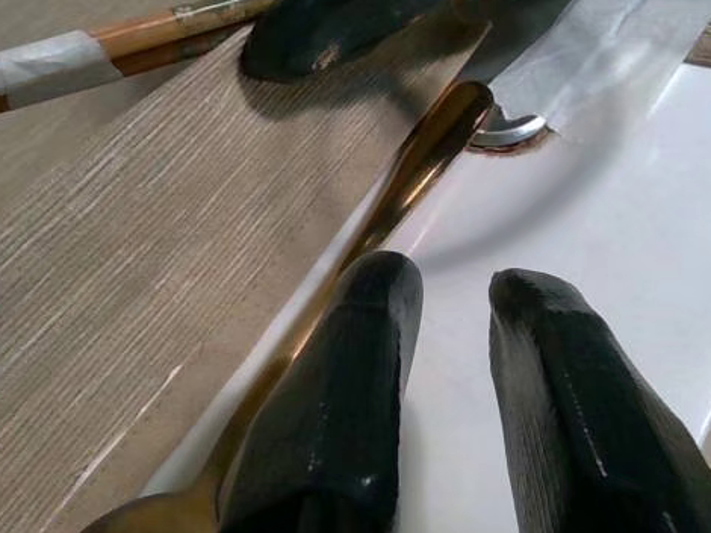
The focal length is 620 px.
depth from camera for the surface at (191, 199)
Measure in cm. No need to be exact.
Maybe 14 cm.

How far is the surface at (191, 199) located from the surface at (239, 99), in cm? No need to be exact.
Best guess: 3 cm.

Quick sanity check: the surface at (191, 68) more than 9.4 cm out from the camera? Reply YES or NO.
YES

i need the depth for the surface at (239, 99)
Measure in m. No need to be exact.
0.15 m.

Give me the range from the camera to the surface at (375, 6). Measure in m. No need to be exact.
Maybe 0.14 m.

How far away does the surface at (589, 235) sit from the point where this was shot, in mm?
Estimated at 153 mm.

